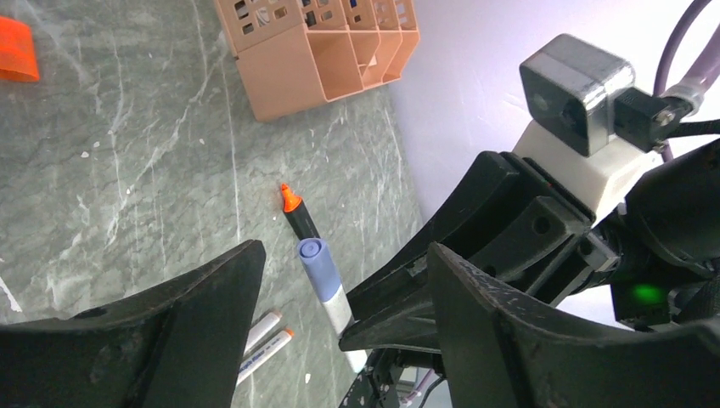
Report the depth value at the orange cap located at 19,63.
It's about 20.5 centimetres away.
How big is the sideways gap from the hand to the orange cap located at 19,63, and which way?
18.7 centimetres to the left, more or less.
